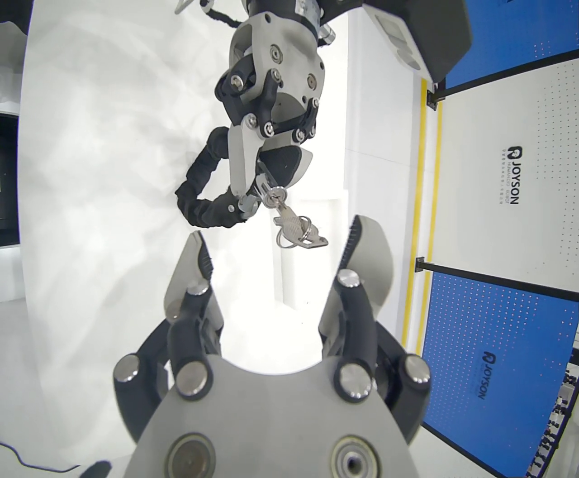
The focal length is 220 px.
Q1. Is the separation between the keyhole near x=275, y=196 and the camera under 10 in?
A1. Yes.

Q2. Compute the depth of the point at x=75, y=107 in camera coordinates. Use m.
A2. 0.289 m.

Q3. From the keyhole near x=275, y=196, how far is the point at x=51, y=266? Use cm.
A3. 35.9 cm.

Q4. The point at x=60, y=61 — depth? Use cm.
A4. 27.1 cm.

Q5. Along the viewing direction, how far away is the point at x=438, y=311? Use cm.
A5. 187.9 cm.

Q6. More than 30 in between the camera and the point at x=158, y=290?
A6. No.

